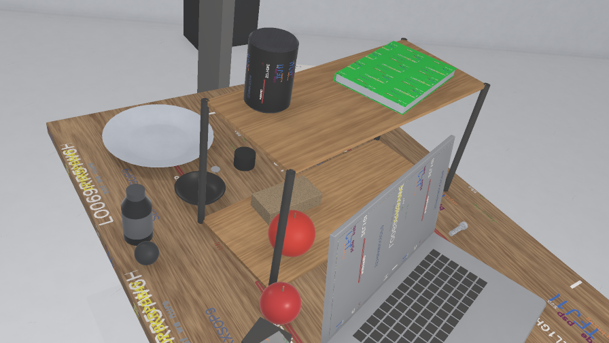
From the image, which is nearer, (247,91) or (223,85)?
(247,91)

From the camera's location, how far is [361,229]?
0.77m

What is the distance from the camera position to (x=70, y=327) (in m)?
1.51

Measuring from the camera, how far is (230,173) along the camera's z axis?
1.12m

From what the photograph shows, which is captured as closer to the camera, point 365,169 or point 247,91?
point 247,91

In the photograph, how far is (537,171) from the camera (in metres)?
2.43

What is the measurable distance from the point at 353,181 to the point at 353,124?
315 mm

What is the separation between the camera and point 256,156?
118.0 cm

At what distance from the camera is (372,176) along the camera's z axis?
117.3cm

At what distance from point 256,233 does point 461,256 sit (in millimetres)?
381

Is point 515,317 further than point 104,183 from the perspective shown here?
No

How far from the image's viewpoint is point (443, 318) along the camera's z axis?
2.943ft

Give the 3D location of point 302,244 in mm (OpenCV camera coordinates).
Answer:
(-3, 123, 921)

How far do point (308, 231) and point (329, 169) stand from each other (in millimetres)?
269

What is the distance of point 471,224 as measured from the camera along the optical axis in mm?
1109

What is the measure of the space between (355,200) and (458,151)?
23.3 centimetres

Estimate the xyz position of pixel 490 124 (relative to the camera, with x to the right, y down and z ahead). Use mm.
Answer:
(909, -228, 2686)
